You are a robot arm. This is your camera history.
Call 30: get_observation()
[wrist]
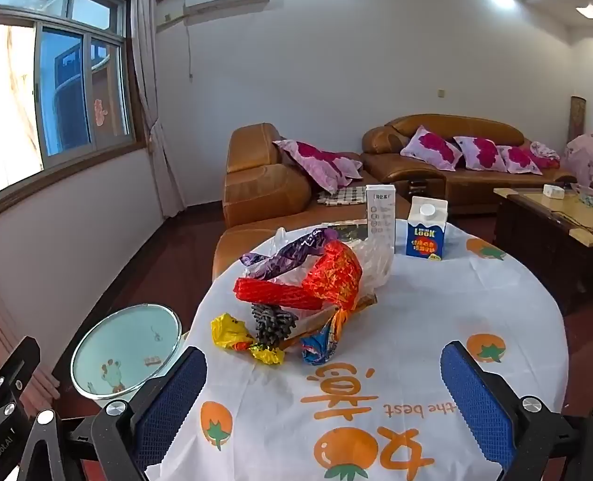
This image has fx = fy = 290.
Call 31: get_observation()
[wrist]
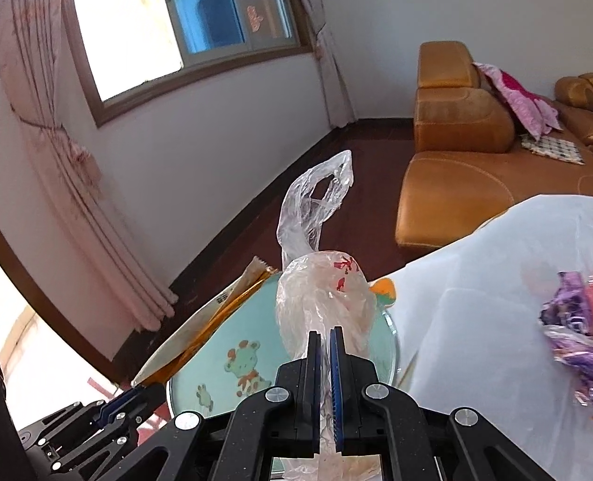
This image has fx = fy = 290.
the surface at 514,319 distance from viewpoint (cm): 18.5
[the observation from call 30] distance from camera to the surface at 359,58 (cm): 242.3
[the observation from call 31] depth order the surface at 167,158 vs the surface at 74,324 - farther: surface at 167,158
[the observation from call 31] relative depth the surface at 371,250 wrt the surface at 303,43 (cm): -71.3
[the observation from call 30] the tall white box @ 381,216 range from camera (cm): 52.1
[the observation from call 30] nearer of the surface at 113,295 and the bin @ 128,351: bin @ 128,351
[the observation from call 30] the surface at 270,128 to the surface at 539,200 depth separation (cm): 62.0
